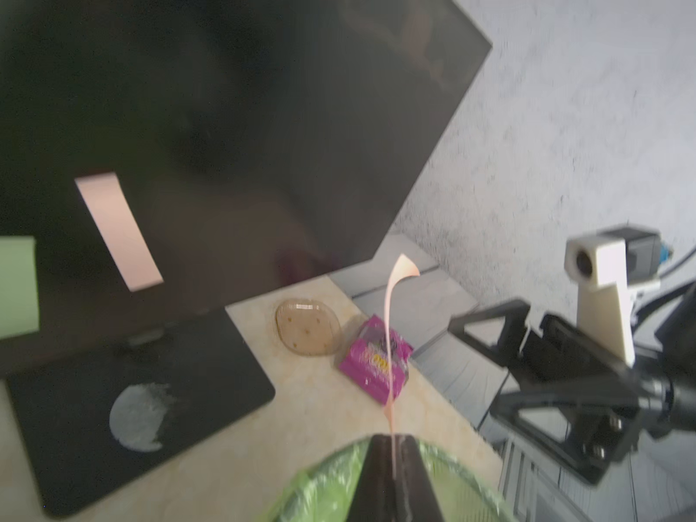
Prompt: Which lies at a shorter distance from the camera: the spot at (593, 303) or the spot at (450, 460)?
Response: The spot at (593, 303).

Prompt: Say the depth of the spot at (110, 65). Report lengths in centimetres.
Response: 16.2 cm.

Prompt: If I'm looking through this camera, how far away is the spot at (581, 473)? Report lengths in centimetres.
Response: 16.3 cm.

Prompt: What distance separates the spot at (376, 64) from the camera? Report lengths in centimetres.
Response: 26.2 cm.

Prompt: How far into the scene is the spot at (285, 180), counting from the camera? Report lengths in centimetres.
Response: 28.8 cm.

